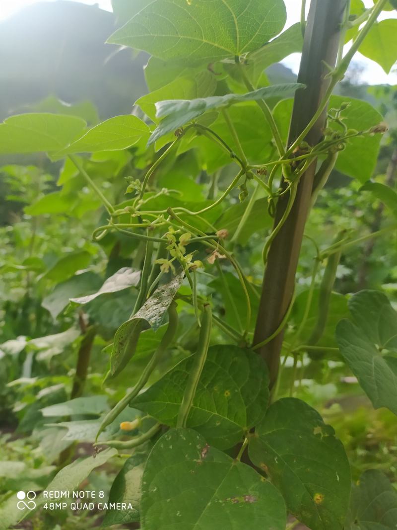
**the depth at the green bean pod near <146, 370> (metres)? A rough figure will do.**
0.40 metres

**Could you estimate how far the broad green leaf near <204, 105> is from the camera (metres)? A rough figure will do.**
0.31 metres

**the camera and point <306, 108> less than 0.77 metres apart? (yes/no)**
yes

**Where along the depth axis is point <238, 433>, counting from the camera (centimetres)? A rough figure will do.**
39 centimetres

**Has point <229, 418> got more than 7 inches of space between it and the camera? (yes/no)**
yes

